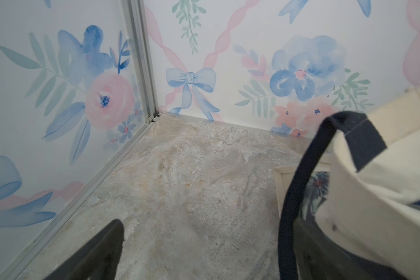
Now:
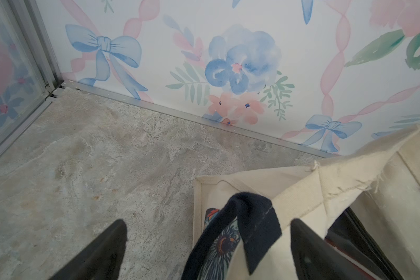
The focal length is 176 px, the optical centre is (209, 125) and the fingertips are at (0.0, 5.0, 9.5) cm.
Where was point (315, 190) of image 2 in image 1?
[418, 109]
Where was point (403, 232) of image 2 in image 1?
out of view
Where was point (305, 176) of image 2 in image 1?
[399, 97]
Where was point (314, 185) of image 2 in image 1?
[414, 104]
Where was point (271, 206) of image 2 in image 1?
[367, 118]
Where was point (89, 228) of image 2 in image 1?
[184, 206]
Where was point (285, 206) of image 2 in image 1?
[384, 121]
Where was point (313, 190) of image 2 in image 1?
[415, 108]
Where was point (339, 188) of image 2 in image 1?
out of view
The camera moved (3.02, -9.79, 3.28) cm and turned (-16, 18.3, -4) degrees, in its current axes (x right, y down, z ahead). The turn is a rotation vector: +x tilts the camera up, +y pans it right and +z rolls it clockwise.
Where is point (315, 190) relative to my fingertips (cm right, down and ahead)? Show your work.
Same point in image 1: (418, 109)
Lens distortion: small
Corrected for the turn = (418, 109) rotated by (16, -18.3, 4) degrees = (325, 78)
Disparity in y = 78 - 190 = -112 px
Pixels from centre = 78 - 125 = -47 px
Depth = (focal length × move down - pixels from centre × move ahead) / disparity = (176 × (-9.79) - (-47) × 3.28) / (-112) = (-1723.04 - (-154.16)) / (-112) = -1568.88 / (-112) = 14.0 cm
Right of the camera ≈ 8.5 cm
Down from the camera ≈ 4.8 cm
Offset = (right, down, depth) - fingertips = (8.5, 4.8, 14.0) - (0.0, 5.0, 9.5) = (8.5, -0.2, 4.5) cm
Is that point where the fingertips would close? no
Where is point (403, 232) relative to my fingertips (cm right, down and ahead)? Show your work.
Same point in image 1: out of view, so can't triangulate
Depth by eye ≈ 19.8 cm
Right of the camera ≈ 21.9 cm
Down from the camera ≈ 11.2 cm
Offset = (right, down, depth) - fingertips = (21.9, 11.2, 19.8) - (0.0, 5.0, 9.5) = (21.9, 6.2, 10.3) cm
Is that point where the fingertips would close? no
